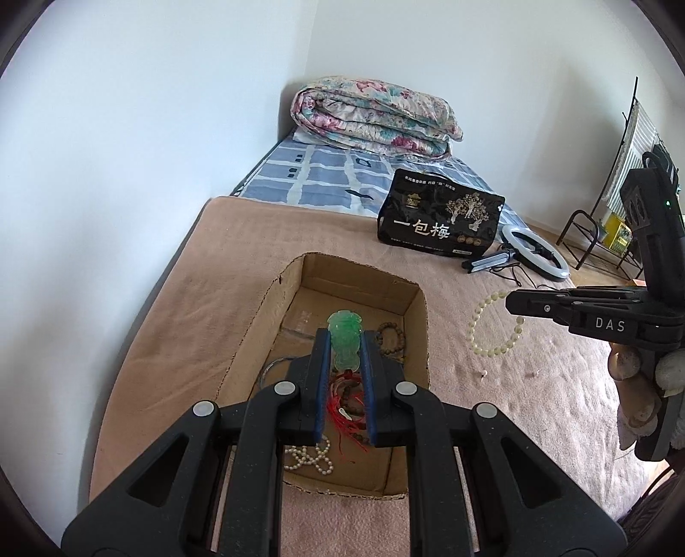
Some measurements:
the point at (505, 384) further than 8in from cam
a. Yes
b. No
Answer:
a
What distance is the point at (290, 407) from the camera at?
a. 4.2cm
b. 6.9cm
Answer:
b
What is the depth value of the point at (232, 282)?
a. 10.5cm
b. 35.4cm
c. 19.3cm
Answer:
b
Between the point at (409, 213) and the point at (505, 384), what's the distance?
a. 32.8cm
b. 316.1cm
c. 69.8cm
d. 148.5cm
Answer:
a
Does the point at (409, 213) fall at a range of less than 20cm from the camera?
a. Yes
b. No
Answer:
b
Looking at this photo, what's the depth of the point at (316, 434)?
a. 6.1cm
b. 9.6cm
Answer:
a
